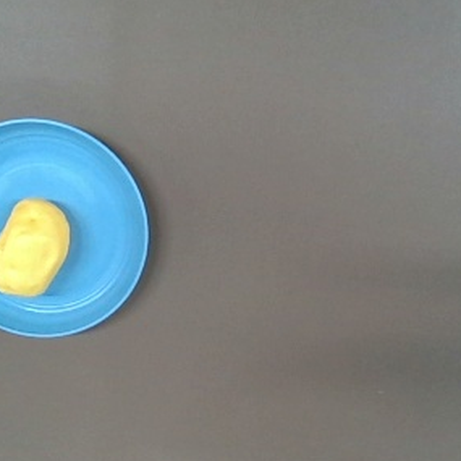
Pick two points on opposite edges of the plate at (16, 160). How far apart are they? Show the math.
True size ~ 19.8 cm
Edge pixels: (38, 120), (38, 335)
Size in pixels = 335 - 120 = 215 px
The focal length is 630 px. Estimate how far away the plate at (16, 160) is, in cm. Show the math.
Distance = focal length * true size / size in pixels = 630 * 19.8 / 215 = 58.0 cm
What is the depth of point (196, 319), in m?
0.608
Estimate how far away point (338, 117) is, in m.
0.559
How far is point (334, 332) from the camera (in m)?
0.611
